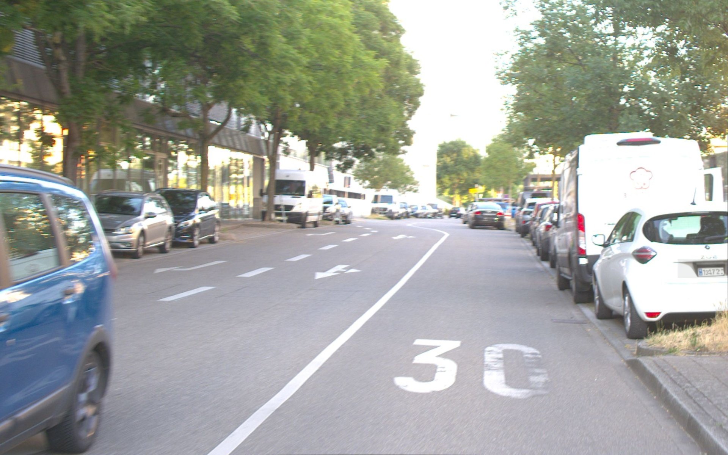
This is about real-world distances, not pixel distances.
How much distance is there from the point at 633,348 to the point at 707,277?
1.18m

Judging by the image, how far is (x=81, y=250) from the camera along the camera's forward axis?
746 centimetres

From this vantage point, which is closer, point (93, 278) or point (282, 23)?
point (93, 278)

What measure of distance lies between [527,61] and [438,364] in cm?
1342

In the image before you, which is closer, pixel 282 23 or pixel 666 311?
pixel 666 311

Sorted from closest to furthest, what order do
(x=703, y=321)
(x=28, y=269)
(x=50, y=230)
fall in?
1. (x=28, y=269)
2. (x=50, y=230)
3. (x=703, y=321)

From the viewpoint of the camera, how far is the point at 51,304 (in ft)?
22.4

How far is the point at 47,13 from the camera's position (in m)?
15.4

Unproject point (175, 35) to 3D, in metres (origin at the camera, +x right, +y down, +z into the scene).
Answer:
(-4.07, -4.08, 28.41)

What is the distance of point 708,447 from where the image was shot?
28.5 feet

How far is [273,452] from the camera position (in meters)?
8.29

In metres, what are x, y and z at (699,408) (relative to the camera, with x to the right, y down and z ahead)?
(2.54, 1.39, 9.76)

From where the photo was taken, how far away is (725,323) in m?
14.2

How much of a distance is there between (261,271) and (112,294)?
19.9 m

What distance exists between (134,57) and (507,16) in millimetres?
8513

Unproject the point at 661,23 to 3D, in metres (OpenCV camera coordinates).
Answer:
(3.05, -2.02, 13.22)

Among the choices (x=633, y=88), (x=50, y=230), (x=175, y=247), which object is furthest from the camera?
(x=175, y=247)

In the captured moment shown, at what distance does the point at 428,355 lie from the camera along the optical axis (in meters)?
13.7

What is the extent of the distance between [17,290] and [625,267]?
1072 cm

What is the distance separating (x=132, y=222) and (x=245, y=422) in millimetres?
20487

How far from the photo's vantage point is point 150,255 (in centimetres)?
2934

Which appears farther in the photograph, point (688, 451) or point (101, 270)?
point (688, 451)

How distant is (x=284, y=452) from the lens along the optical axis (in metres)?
8.36
